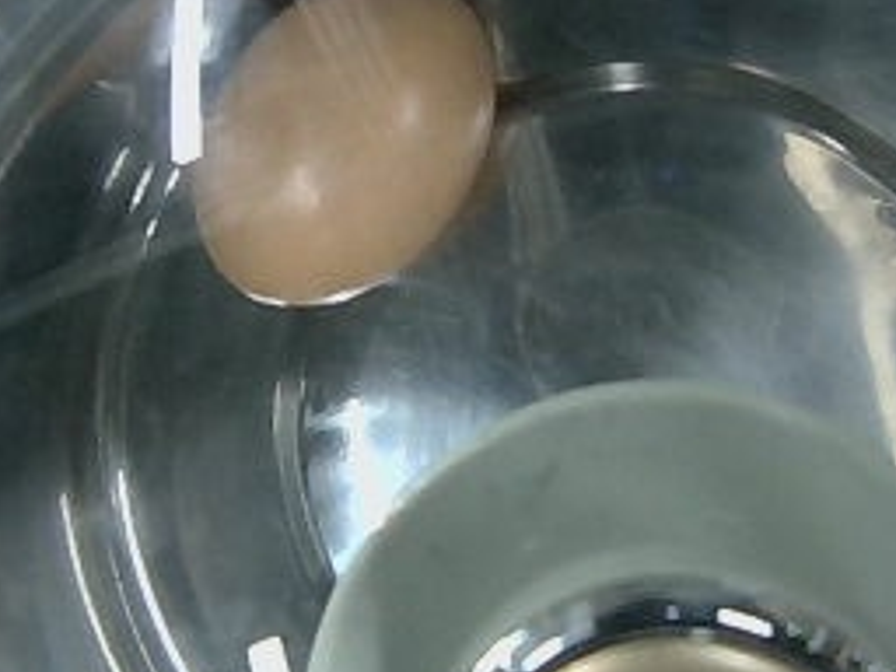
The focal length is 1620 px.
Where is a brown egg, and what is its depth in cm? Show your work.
Location: (348, 127)
Opposite edges: (232, 77), (459, 203)
Apparent size = sqrt((459 - 232)**2 + (203 - 77)**2) = 260 px
Real size ~ 4.2 cm
Depth = focal length * real size / apparent size = 1620 * 4.2 / 260 = 26.2 cm
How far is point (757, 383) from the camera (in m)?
0.29
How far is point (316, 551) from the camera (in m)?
0.28
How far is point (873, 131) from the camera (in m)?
0.27
